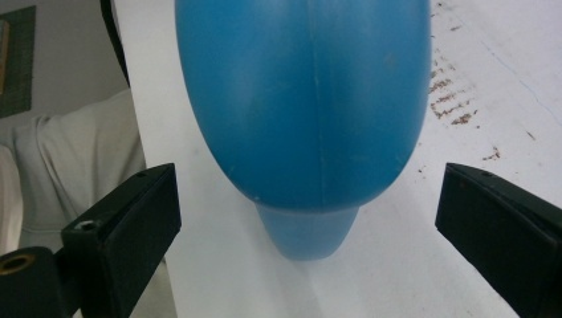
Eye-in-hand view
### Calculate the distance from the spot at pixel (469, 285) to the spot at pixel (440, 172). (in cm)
7.3 cm

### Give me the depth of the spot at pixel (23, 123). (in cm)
40.9 cm

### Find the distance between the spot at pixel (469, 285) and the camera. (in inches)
6.8 in

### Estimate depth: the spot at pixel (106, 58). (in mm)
1142 mm

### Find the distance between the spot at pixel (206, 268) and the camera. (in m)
0.190 m

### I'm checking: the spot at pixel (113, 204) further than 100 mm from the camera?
No

